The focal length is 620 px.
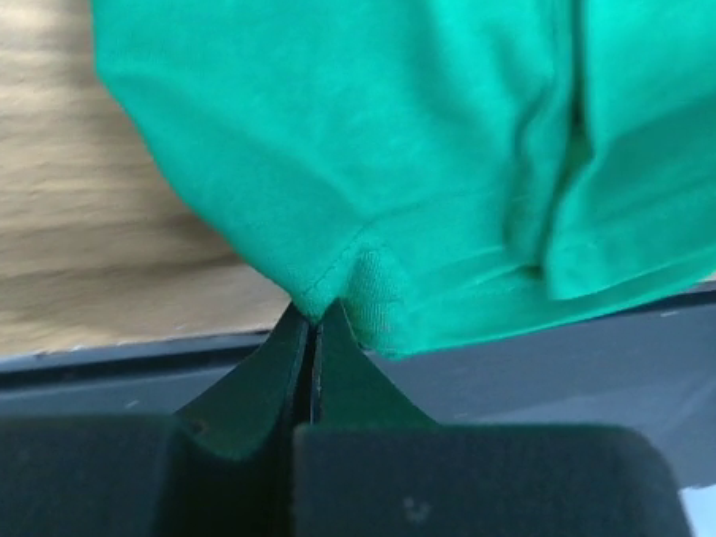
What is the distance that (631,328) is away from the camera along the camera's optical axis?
0.847 feet

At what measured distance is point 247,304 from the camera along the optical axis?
0.569ft

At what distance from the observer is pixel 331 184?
0.517 ft

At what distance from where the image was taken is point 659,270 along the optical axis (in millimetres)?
195

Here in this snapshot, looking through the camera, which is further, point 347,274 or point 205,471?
point 347,274

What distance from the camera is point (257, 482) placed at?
0.05 meters

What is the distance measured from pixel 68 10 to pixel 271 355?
80mm

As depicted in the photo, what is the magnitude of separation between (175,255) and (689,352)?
239 mm

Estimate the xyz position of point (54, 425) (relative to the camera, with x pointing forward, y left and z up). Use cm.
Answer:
(3.5, 1.7, -0.9)

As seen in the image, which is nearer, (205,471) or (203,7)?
(205,471)

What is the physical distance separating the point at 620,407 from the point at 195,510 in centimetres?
27.6

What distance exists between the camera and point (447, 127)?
6.47 inches

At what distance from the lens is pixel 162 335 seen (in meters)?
0.17

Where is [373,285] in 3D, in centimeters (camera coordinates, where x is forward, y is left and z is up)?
(16.7, -0.4, -0.4)

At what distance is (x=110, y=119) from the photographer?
13.4cm

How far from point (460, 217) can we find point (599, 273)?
4.8 cm

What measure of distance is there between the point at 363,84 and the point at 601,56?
0.07 m

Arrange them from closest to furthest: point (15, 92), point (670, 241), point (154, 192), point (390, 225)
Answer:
1. point (15, 92)
2. point (154, 192)
3. point (390, 225)
4. point (670, 241)

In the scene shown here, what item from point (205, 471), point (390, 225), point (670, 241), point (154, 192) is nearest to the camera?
point (205, 471)

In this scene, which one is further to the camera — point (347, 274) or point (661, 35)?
point (661, 35)

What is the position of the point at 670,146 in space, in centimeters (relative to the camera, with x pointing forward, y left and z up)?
(19.1, -9.6, 3.8)

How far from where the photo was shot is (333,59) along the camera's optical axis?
14.5 cm
